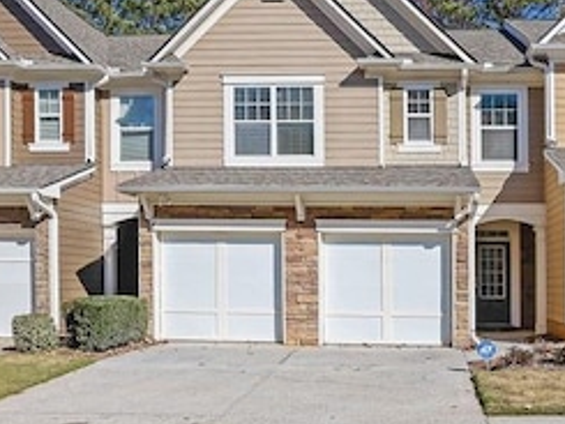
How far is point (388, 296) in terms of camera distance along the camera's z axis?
1468 centimetres

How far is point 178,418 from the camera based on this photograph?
864 cm

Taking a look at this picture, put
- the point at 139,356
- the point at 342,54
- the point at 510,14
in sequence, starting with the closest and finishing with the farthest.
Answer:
the point at 139,356 → the point at 342,54 → the point at 510,14

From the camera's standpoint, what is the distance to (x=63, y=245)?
55.3 ft

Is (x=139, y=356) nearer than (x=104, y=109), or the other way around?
(x=139, y=356)

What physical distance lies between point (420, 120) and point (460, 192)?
3.06m

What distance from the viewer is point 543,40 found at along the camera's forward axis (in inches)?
598

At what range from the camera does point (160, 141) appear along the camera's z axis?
1769 centimetres

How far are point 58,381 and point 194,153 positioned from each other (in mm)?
6799

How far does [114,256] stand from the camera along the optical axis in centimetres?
1811

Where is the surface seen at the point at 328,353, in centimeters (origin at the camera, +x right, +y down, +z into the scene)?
(88, 261, 1352)

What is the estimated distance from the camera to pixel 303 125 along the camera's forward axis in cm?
1637

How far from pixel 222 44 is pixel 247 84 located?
1066 mm

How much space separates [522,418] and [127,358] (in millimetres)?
7667

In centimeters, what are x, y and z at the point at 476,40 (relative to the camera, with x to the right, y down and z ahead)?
(498, -443, 1840)

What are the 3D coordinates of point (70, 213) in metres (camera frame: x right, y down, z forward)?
(-4.38, 0.05, 17.01)

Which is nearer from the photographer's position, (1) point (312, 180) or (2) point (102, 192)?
(1) point (312, 180)

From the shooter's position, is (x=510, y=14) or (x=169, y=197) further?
(x=510, y=14)

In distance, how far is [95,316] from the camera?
1424 cm

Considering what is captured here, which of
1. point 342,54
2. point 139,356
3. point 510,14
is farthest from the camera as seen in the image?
point 510,14

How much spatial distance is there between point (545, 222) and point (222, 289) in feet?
23.8

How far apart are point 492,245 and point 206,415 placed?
1086 cm

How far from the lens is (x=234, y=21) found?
16938mm
